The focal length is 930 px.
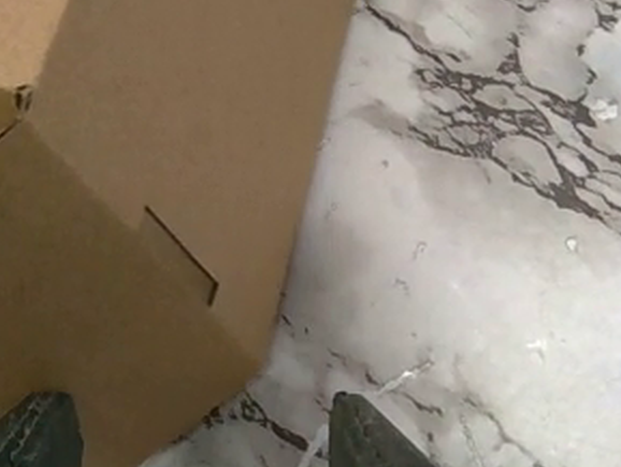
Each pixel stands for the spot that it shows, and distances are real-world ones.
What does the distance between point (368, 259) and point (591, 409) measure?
0.053 m

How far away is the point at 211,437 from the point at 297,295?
0.034m

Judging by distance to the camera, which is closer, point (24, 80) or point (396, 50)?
point (24, 80)

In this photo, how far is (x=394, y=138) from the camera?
204mm

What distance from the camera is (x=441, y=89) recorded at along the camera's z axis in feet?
0.675

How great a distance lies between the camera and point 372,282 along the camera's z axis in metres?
0.191

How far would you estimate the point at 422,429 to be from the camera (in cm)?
17.5

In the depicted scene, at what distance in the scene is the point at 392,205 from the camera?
0.197m

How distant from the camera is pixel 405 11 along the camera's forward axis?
0.713ft

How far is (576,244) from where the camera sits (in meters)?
0.183

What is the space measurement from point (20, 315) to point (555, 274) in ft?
0.331

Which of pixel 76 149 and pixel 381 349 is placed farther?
pixel 381 349

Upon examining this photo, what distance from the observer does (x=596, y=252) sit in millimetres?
181

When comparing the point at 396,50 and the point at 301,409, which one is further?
the point at 396,50

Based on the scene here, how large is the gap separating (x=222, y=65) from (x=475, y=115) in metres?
0.065

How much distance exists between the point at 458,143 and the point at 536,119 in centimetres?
1.6

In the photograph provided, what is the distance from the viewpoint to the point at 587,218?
18.4cm

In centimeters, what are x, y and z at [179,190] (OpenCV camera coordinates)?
(-2.1, -0.7, 14.6)

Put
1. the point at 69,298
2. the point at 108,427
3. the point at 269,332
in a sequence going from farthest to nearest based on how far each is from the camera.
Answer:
the point at 269,332 > the point at 108,427 > the point at 69,298

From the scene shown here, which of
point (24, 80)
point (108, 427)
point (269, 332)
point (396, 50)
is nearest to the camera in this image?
point (24, 80)

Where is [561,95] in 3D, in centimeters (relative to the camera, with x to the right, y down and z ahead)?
(5.1, -2.8, 19.7)

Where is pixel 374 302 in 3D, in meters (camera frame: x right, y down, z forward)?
(0.013, 0.014, 0.189)

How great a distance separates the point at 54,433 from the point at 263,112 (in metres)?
0.077
